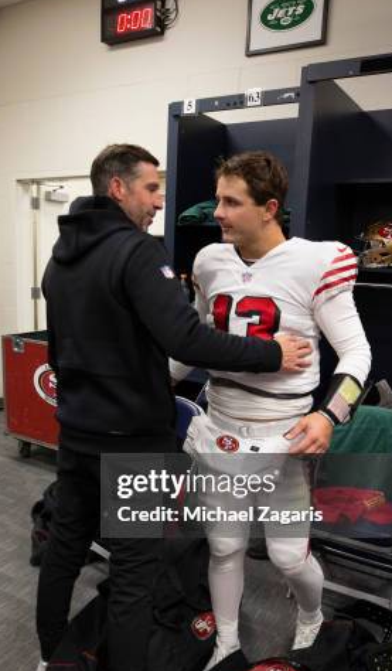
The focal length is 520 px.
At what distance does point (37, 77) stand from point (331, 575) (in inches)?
158

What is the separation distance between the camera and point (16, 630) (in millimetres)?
1869

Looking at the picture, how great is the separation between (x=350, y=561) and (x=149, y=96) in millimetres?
3073

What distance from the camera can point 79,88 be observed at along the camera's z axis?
12.7ft

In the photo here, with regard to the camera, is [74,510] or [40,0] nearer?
[74,510]

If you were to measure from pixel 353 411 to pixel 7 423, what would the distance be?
105 inches

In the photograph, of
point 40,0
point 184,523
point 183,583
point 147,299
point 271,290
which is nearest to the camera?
point 147,299

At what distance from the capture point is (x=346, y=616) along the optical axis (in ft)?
5.63

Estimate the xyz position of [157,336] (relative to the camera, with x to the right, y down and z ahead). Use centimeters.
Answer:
(-9, 0, 122)

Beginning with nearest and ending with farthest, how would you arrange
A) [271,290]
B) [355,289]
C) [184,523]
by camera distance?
[271,290]
[184,523]
[355,289]

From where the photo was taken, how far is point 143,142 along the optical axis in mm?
3631

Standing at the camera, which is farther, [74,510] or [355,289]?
[355,289]

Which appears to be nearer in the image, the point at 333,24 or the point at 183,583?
the point at 183,583

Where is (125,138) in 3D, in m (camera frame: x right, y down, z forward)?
(-0.50, -1.38, 3.71)

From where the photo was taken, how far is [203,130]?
282cm

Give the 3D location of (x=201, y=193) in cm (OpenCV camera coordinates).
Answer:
(3, -77, 285)

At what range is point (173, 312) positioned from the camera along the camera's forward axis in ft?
3.97

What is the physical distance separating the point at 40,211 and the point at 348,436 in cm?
347

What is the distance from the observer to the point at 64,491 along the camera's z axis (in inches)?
56.4

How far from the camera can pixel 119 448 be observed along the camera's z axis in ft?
4.33

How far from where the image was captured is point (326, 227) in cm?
244

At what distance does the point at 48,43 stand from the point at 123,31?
79cm

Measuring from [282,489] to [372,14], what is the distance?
2.54 meters
